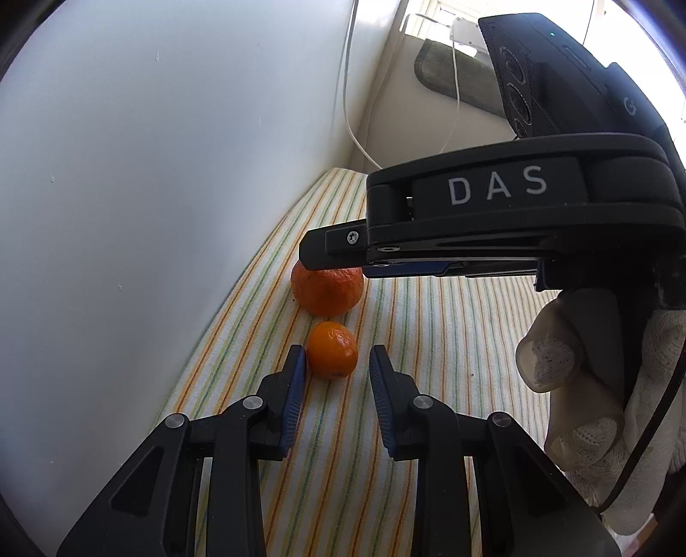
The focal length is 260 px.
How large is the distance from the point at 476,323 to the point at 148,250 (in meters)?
0.19

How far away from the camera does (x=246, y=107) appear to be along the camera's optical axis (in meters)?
0.08

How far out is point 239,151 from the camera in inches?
3.81

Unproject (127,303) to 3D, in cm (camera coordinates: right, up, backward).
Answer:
(-6.6, -0.6, -6.3)

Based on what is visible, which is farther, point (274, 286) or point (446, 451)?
point (274, 286)

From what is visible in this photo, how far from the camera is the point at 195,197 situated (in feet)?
0.27

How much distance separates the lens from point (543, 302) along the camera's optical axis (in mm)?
203

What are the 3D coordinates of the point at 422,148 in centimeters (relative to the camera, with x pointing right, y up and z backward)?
(13.0, 21.2, -35.8)

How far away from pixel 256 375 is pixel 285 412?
0.127ft

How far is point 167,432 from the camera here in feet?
0.20

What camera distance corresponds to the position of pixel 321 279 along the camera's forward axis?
0.424 ft

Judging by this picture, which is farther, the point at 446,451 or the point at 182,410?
the point at 182,410

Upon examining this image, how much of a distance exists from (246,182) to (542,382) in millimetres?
147

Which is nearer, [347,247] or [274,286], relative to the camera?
[347,247]

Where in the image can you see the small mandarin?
[332, 350]

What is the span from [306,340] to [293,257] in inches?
2.31

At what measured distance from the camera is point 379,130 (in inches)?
14.41

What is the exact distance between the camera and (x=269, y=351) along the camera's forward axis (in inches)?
4.81
